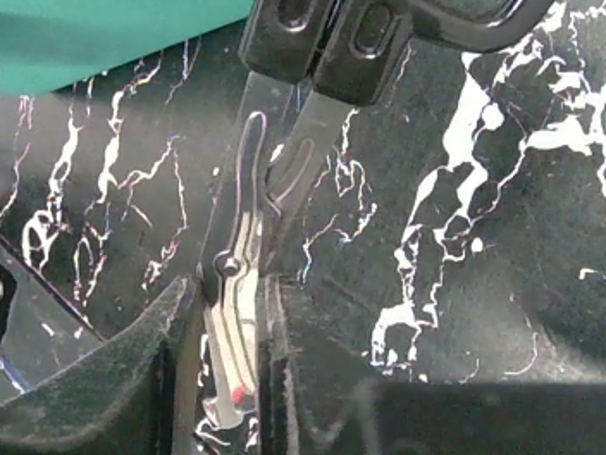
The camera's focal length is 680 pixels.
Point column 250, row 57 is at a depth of 11.0 centimetres.
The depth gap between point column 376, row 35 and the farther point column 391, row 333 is 14.3 centimetres.
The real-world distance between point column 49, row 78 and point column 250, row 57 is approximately 24.1 centimetres.
